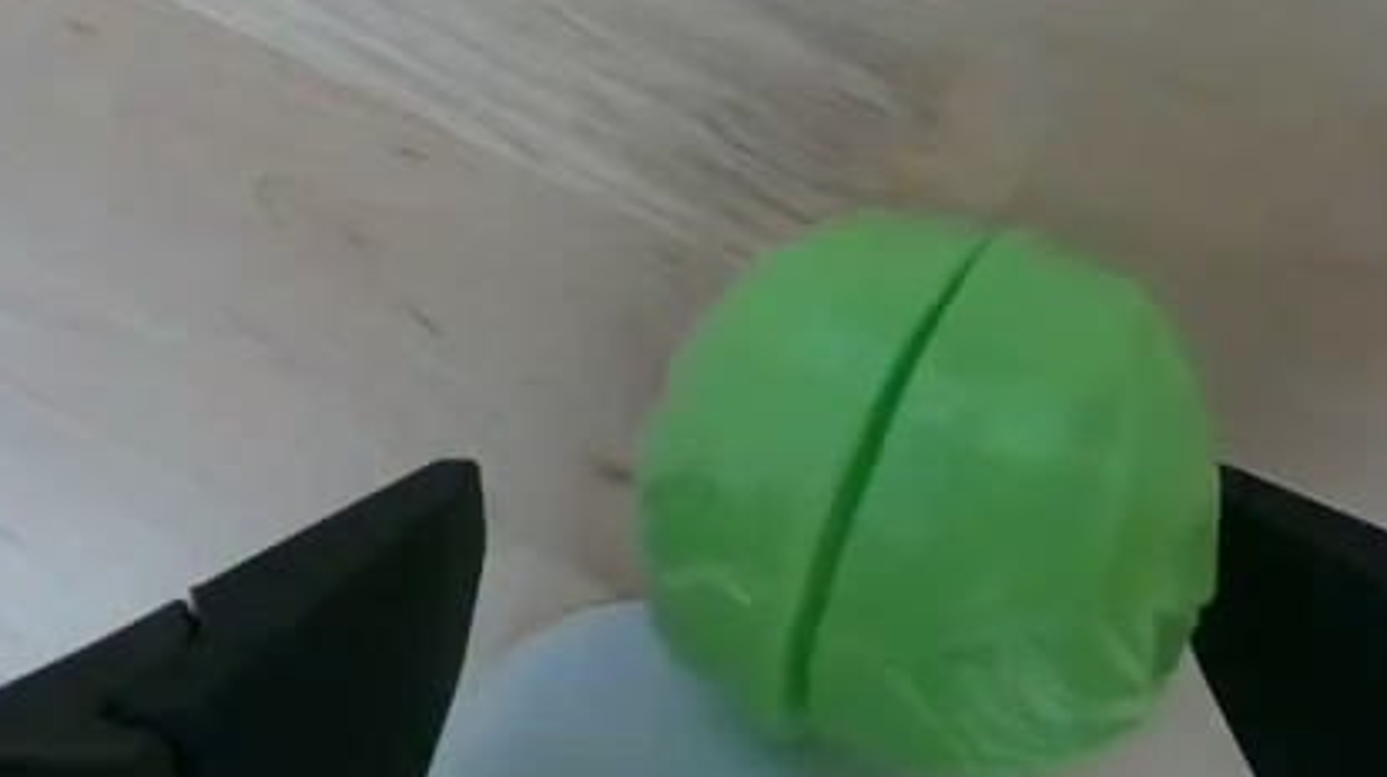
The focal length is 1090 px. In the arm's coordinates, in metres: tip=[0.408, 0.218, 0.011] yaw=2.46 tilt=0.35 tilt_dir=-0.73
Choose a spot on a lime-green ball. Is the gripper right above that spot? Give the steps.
Lime-green ball: at (929, 497)
Spot straight below the gripper: (832, 517)
Gap right in the image ≈ 0.014 m
Gap up in the image ≈ 0.015 m
Image right, in the arm's axes = (cos(yaw), sin(yaw)) = (cos(2.46), sin(2.46)) = (-0.777, 0.630)
Image up, in the arm's axes = (-sin(yaw), cos(yaw)) = (-0.630, -0.777)
Move = gap right × image right + gap up × image up = 0.014 × (-0.777, 0.630) + 0.015 × (-0.630, -0.777) = (-0.020, -0.003) m
Goal = tip + move = (0.408, 0.218) + (-0.020, -0.003) = (0.388, 0.215) m
Length of the move = √((-0.020)² + (-0.003)²) = 0.02022 m
Lined up (within 0.02 m)? 0.02022 ≥ 0.02, so no
